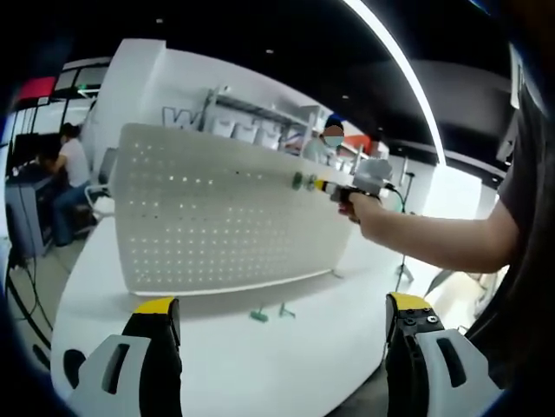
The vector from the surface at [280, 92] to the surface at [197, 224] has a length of 317.3 centimetres.
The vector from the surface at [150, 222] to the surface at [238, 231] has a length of 19.5 centimetres.
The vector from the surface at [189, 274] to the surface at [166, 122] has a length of 257.0 centimetres.
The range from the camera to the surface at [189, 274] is 37.1 centimetres.
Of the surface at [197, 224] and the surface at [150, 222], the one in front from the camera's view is the surface at [150, 222].
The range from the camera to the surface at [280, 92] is 272.3 centimetres.
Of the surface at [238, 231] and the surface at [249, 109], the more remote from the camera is the surface at [249, 109].
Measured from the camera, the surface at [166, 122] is 201.1 centimetres away.
